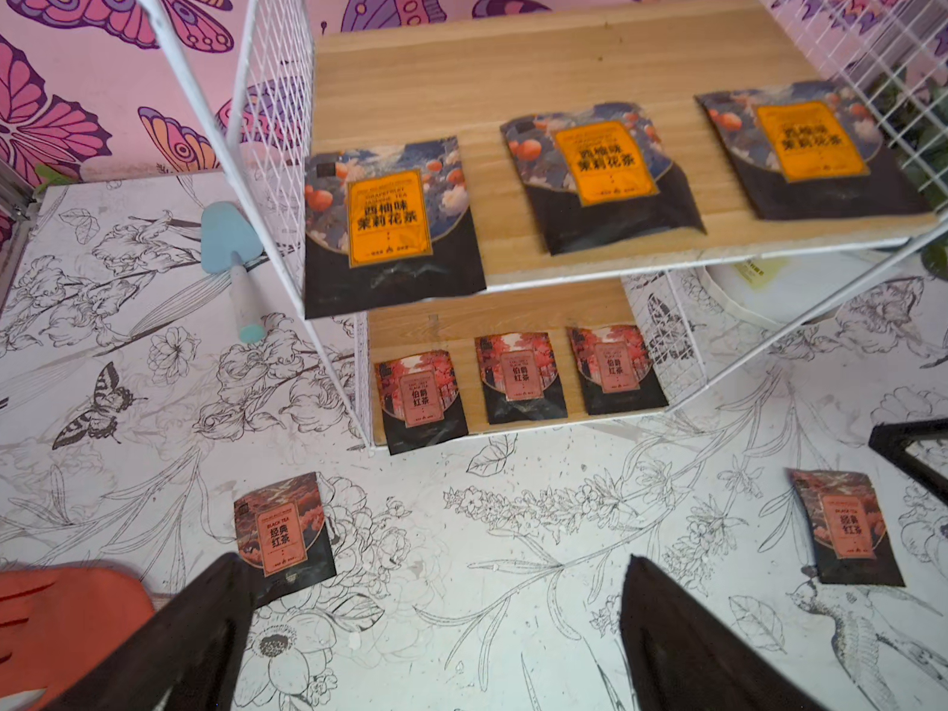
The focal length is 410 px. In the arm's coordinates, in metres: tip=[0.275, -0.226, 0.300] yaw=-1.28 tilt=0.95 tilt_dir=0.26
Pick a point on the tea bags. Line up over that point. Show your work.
Tea bags: pixel (603, 170)
Where the gripper would land: (427, 573)
Offset right in the picture ≈ 0.084 m
Offset up in the picture ≈ 0.165 m
Picture right, in the arm's axes = (cos(yaw), sin(yaw)) = (cos(-1.28), sin(-1.28)) = (0.287, -0.958)
Picture up, in the arm's axes = (-sin(yaw), cos(yaw)) = (0.958, 0.287)
Move = offset right × picture right + offset up × picture up = 0.084 × (0.287, -0.958) + 0.165 × (0.958, 0.287) = (0.182, -0.033) m
Goal = tip + move = (0.275, -0.226) + (0.182, -0.033) = (0.457, -0.259) m
Length of the move = √(0.182² + (-0.033)²) = 0.185 m
Lined up before the move (within 0.02 m)? 0.185 ≥ 0.02, so no
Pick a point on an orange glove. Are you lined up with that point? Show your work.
Orange glove: pixel (34, 625)
Where the gripper would land: (427, 573)
Offset right in the picture ≈ -0.315 m
Offset up in the picture ≈ -0.033 m
Picture right, in the arm's axes = (cos(yaw), sin(yaw)) = (cos(-1.28), sin(-1.28)) = (0.287, -0.958)
Picture up, in the arm's axes = (-sin(yaw), cos(yaw)) = (0.958, 0.287)
Move = offset right × picture right + offset up × picture up = -0.315 × (0.287, -0.958) + (-0.033) × (0.958, 0.287) = (-0.122, 0.292) m
Goal = tip + move = (0.275, -0.226) + (-0.122, 0.292) = (0.153, 0.066) m
Length of the move = √((-0.122)² + 0.292²) = 0.316 m
Lined up (within 0.02 m)? 0.316 ≥ 0.02, so no
